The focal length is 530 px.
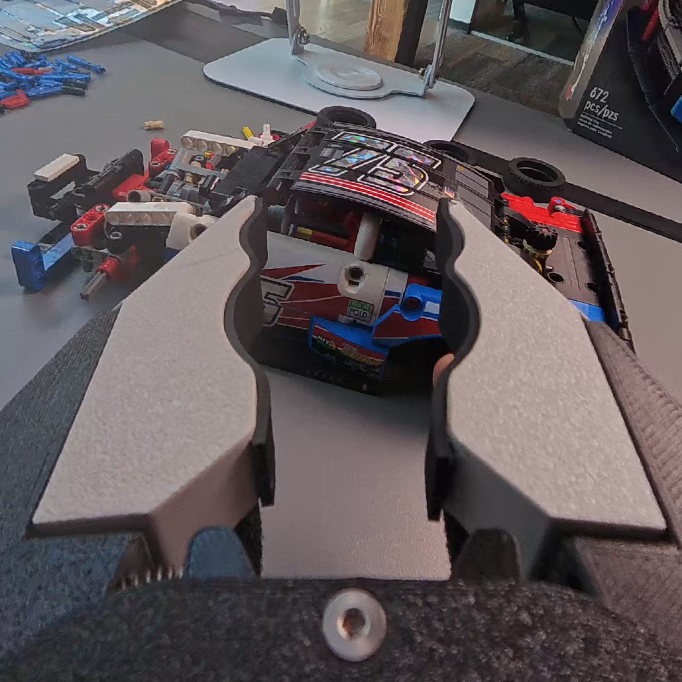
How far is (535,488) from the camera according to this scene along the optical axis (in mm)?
69

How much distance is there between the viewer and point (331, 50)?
20.35 inches

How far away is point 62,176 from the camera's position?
0.26 metres

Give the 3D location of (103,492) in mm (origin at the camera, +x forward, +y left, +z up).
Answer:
(70, 28, -17)

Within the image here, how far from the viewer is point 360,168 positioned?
213 mm

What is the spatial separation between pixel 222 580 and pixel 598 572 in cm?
4.0

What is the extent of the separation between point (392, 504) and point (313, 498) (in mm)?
27

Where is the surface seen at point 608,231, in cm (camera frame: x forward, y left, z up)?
(34.8, -18.2, 7.7)

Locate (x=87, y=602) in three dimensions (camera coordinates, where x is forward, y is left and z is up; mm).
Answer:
(61, 26, -26)

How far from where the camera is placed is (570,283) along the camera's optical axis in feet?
0.72

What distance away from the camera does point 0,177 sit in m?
0.29

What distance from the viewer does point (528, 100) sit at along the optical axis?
101.01 inches

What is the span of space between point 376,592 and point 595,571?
25mm

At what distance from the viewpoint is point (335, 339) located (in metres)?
0.21

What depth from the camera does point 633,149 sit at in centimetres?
43.8
